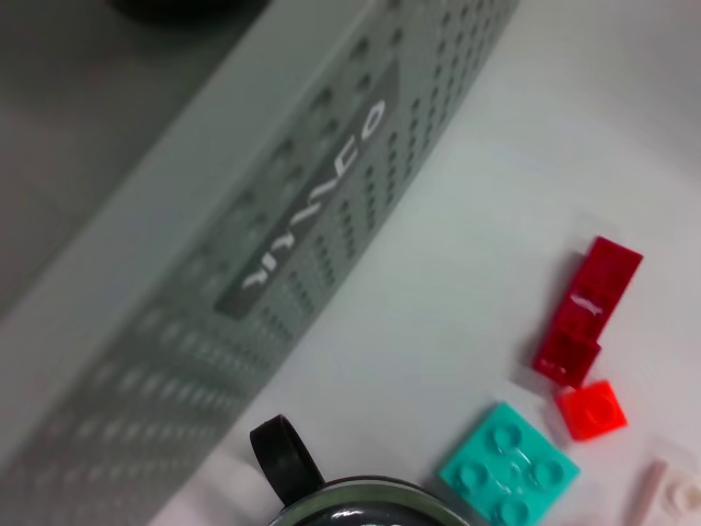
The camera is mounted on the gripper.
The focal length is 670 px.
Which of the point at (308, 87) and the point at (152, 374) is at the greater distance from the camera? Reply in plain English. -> The point at (152, 374) is farther.
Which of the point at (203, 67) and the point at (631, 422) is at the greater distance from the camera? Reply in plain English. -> The point at (203, 67) is farther.
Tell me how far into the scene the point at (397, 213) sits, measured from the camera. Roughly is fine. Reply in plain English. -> It's roughly 242 millimeters from the lens.
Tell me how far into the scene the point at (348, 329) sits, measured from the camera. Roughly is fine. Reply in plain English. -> The point at (348, 329) sits about 233 millimeters away.
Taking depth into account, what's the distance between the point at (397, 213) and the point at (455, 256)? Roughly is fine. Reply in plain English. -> Straight line: 26 millimeters.
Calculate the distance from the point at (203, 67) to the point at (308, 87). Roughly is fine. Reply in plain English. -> 182 millimeters
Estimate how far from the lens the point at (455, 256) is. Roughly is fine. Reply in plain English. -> That's 237 millimeters.
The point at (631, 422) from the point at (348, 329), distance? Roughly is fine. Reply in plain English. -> 98 millimeters or so.
